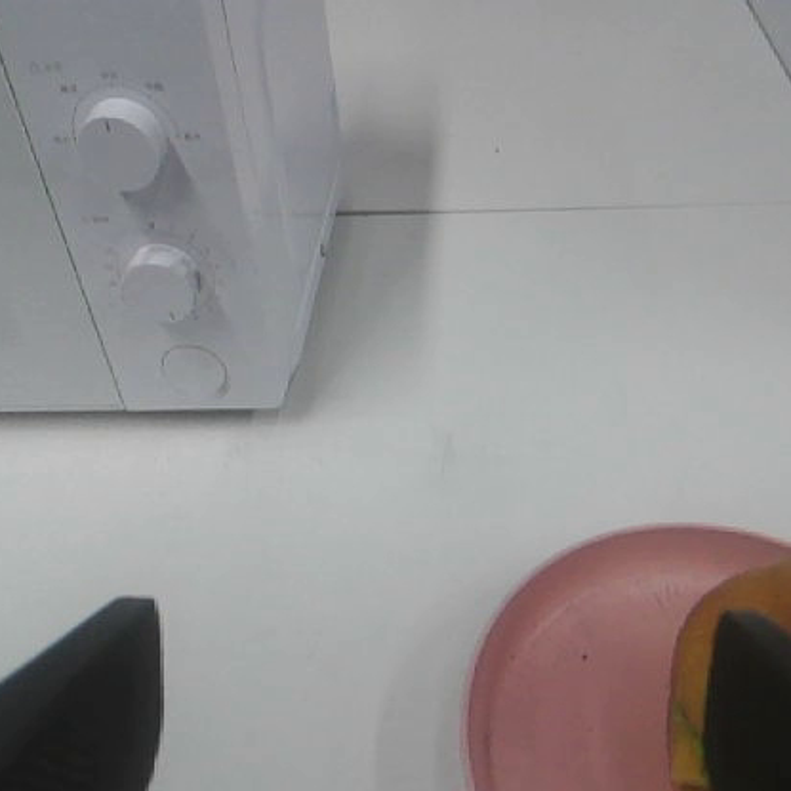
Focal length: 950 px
Prompt: Splitting the image down the middle and listing items per half, on which half's list, right or left, does the round knob at 162,281 appear?
Response: left

Prompt: If the gripper moved right, as seen from its wrist camera, would that carry it toward the round knob at 162,281?
Response: no

